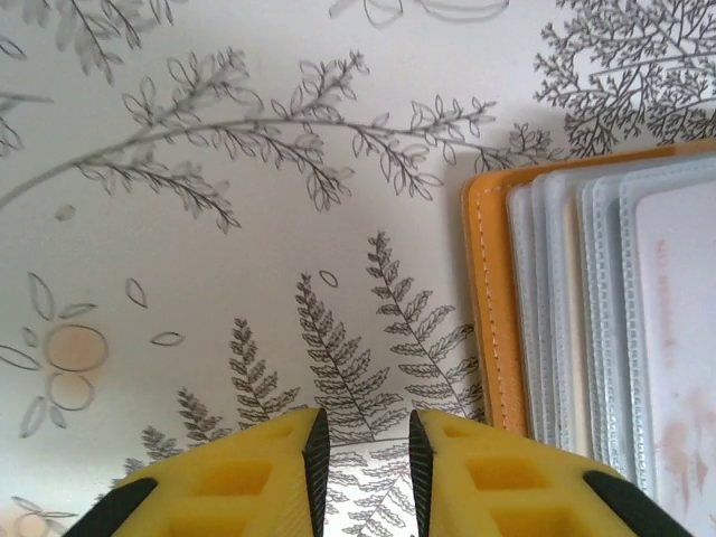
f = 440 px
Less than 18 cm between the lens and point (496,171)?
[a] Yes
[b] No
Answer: [a]
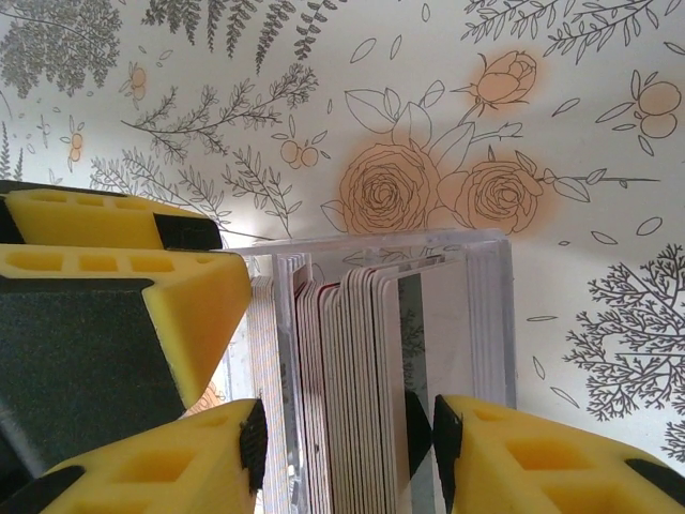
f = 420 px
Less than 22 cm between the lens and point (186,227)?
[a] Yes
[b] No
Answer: [a]
